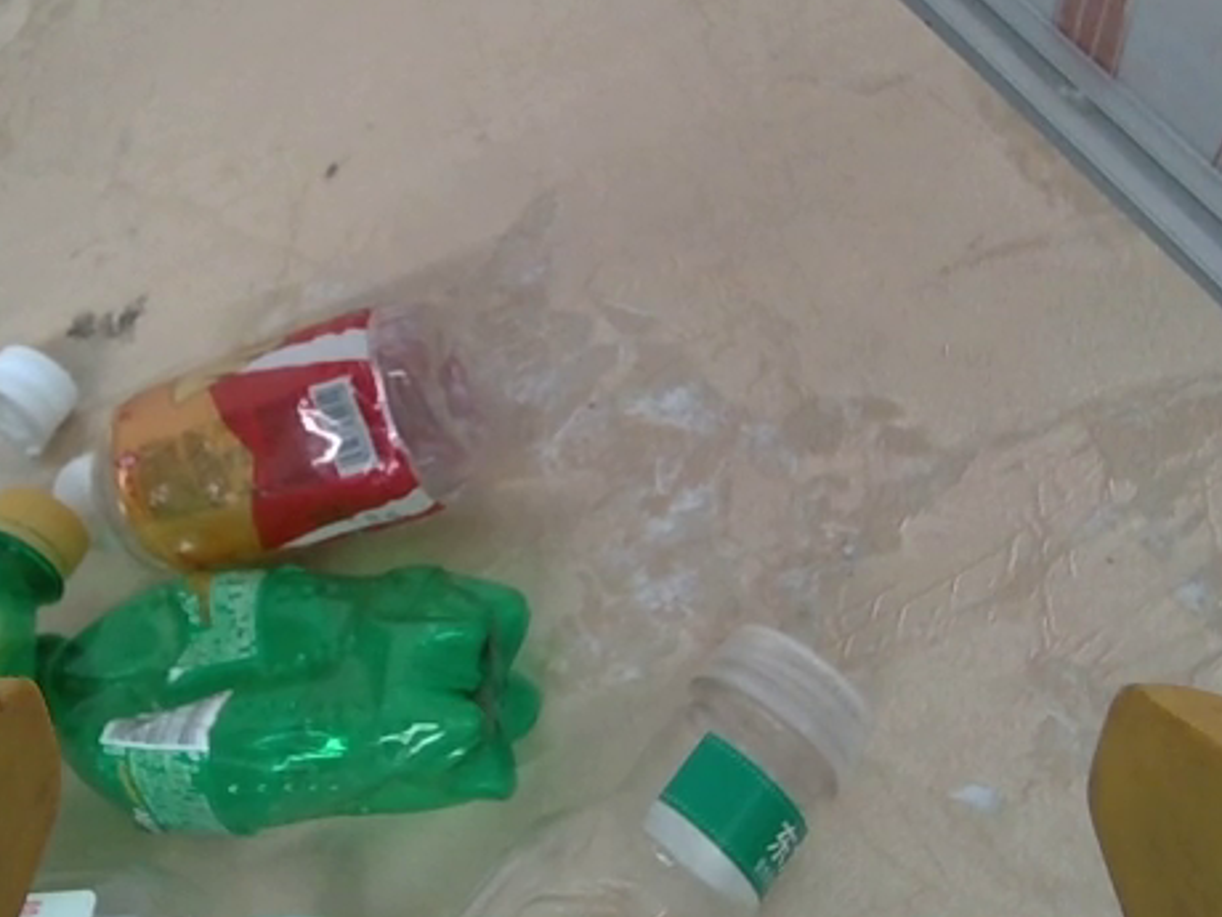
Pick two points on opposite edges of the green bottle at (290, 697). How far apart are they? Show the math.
Actual size ≈ 6.2 cm
Endpoints: (274, 573), (307, 818)
Size in pixels = √((307 − 274)² + (818 − 573)²) = 247 px
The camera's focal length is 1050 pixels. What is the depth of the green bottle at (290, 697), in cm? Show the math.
Distance = focal length × actual size ÷ size in pixels = 1050 × 6.2 ÷ 247 = 26.4 cm
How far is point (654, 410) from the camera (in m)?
0.321
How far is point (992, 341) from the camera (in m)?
0.309
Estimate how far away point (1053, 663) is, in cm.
26.1
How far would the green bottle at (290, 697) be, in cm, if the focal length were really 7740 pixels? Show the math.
Distance = focal length × actual size ÷ size in pixels = 7740 × 6.2 ÷ 247 = 194.3 cm
